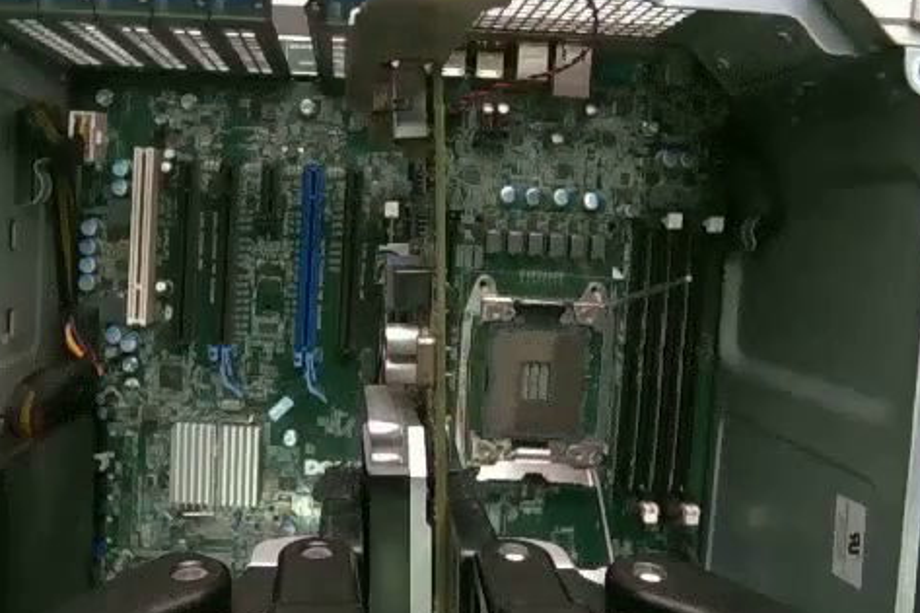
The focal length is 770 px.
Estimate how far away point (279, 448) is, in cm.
38.5
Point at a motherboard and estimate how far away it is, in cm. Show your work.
Position in the image: (259, 230)
Edge pixels: (83, 329), (709, 302)
Size in pixels = √((709 − 83)² + (329 − 302)²) = 627 px
Physical size ≈ 31.0 cm
Distance from the camera = focal length × physical size ÷ size in pixels = 770 × 31.0 ÷ 627 = 38.1 cm
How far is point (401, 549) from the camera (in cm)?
13.0
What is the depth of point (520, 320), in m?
0.381
